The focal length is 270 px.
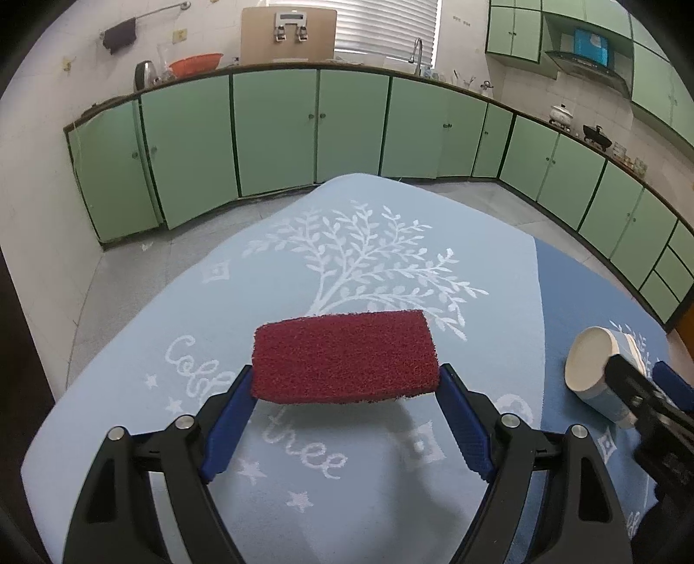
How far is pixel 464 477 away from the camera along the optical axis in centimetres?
10.7

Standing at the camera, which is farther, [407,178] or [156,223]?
[407,178]

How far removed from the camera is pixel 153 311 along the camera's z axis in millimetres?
167

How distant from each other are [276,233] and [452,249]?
0.562 ft

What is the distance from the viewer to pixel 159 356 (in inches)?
5.59

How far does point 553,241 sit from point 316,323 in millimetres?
1970

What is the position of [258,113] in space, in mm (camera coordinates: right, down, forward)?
(-431, -890, 1020)

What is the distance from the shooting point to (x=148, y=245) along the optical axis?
42.36 inches

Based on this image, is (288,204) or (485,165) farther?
(485,165)

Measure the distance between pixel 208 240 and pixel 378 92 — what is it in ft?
3.954

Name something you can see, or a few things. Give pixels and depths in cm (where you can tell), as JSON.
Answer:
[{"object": "paper cup", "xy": [597, 371]}, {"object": "tablecloth", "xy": [304, 243], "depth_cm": 23.2}]

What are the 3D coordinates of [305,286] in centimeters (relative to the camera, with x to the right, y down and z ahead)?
(-3.1, -0.7, 19.7)

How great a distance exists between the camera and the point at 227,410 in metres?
0.079

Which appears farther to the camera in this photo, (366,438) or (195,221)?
(195,221)

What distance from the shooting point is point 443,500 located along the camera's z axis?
0.098 meters

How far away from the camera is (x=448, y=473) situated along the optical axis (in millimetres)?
109

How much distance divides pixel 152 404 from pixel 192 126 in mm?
1273

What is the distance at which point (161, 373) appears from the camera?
134 mm
